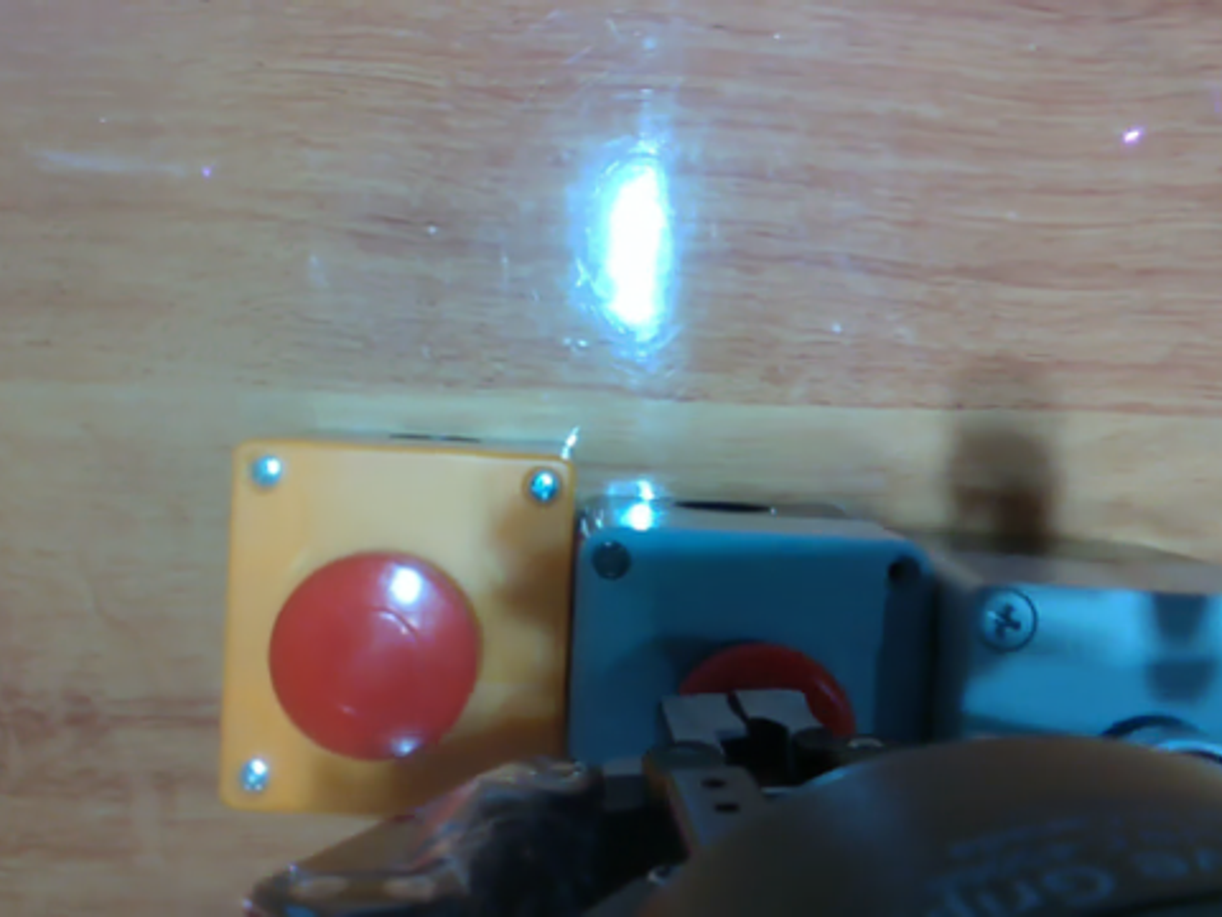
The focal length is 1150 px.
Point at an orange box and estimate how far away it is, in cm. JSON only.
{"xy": [395, 686], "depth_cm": 22.0}
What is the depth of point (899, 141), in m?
0.29
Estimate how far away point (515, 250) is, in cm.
29.9
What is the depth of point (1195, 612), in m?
0.21
